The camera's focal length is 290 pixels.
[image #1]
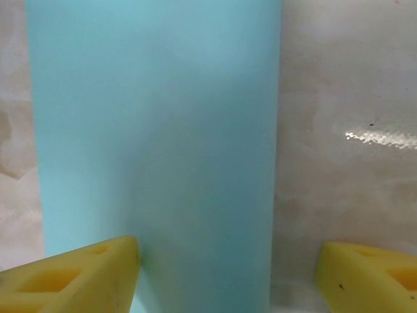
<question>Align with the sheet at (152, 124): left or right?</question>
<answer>left</answer>
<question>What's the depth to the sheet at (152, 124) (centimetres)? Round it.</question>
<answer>about 9 centimetres</answer>
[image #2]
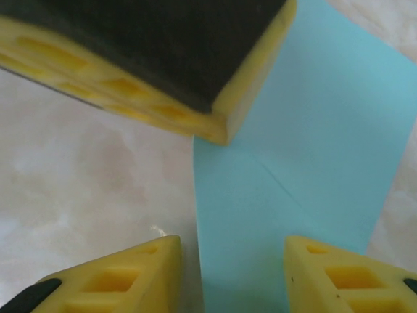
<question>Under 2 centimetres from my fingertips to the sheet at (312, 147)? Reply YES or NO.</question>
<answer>NO</answer>
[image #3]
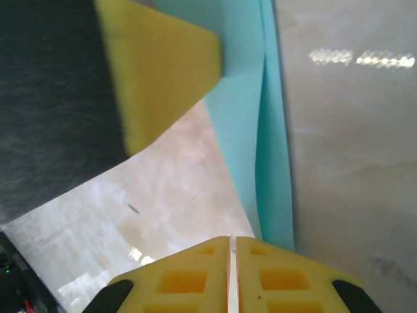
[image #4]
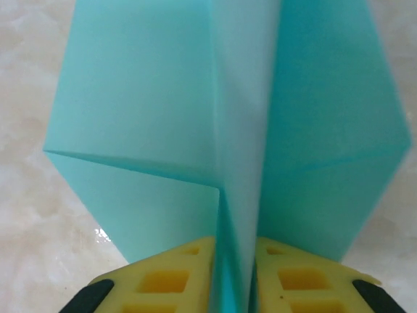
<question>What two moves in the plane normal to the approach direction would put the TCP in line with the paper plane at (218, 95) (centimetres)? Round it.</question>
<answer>1 centimetre left, 4 centimetres up</answer>
